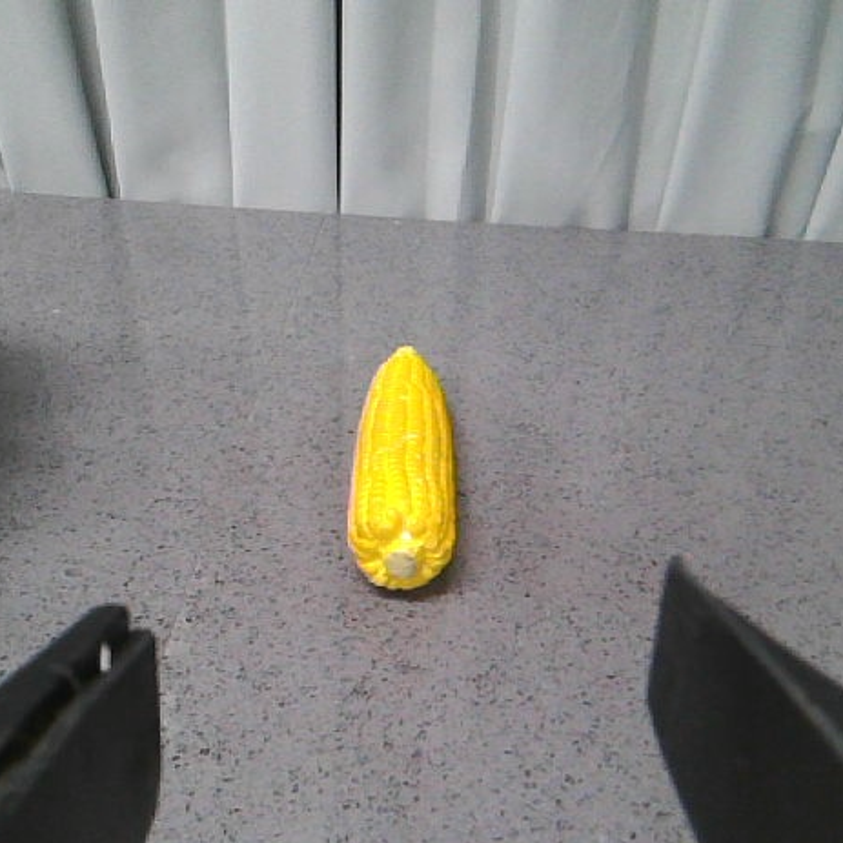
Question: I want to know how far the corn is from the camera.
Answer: 15.2 inches

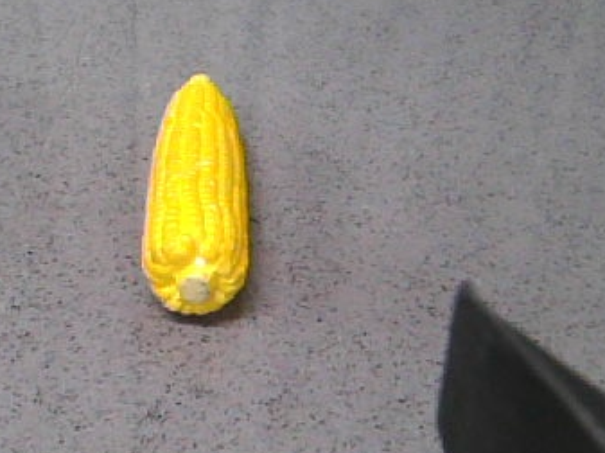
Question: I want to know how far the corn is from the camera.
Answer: 15.1 inches

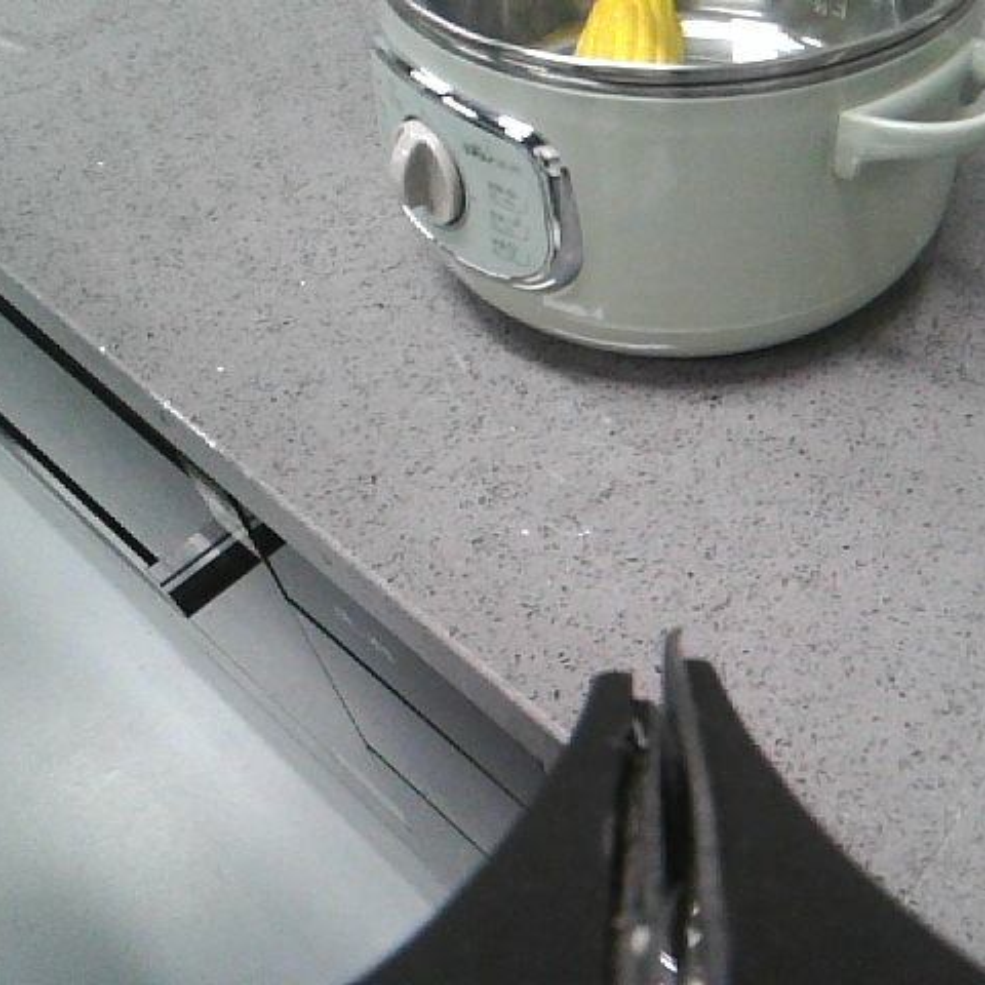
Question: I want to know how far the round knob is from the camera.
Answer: 14.6 inches

